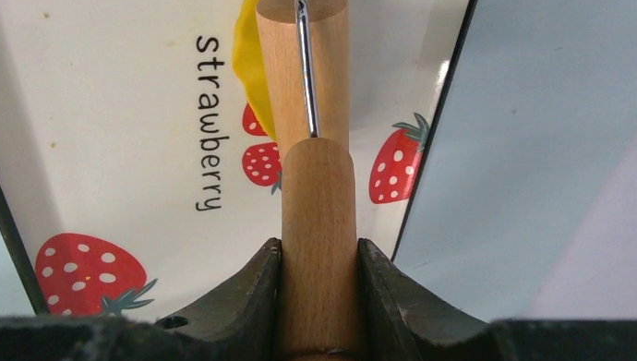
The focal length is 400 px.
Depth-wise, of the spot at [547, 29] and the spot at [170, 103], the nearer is the spot at [170, 103].
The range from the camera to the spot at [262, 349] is 3.0 inches.
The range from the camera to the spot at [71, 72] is 7.0 inches.
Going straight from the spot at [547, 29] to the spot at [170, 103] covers 11.6 inches.
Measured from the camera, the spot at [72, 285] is 9.2 inches away.
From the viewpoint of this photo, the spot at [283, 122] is 7.6 inches away.
